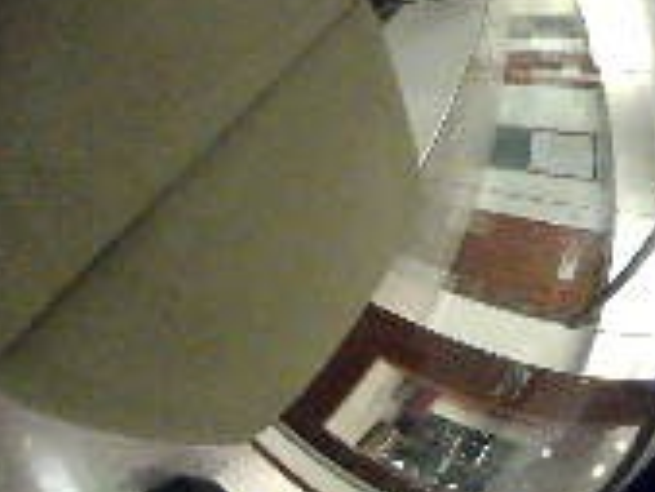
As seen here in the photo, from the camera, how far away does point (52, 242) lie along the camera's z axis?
175mm

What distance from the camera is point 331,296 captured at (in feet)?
1.864

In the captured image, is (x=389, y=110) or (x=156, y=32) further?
(x=389, y=110)

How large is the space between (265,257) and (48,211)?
255 millimetres

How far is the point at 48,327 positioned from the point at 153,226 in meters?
0.145

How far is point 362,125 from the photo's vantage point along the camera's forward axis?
17.43 inches

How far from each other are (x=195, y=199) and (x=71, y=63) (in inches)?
6.59

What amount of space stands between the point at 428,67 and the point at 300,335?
10.164ft

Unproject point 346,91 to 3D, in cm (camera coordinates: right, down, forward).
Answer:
(3.6, -21.5, 38.0)

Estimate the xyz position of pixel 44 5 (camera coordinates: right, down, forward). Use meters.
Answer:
(-0.192, -0.142, 0.084)

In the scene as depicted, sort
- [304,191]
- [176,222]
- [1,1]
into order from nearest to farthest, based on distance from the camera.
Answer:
[1,1], [176,222], [304,191]

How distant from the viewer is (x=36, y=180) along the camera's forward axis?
145 mm

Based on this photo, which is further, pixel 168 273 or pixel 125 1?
pixel 168 273

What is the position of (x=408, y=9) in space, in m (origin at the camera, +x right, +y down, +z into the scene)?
(1.639, -3.657, 3.756)

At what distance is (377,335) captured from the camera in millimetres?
1673

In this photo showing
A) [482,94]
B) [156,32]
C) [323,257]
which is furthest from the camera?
[482,94]

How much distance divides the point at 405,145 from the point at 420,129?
5.982ft

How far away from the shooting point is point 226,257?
0.328m

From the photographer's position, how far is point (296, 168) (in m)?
0.356

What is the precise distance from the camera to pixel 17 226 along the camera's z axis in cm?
14.8

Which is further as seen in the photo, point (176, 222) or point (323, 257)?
point (323, 257)

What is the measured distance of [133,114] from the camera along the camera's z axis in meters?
0.179

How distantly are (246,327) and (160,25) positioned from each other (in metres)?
0.384
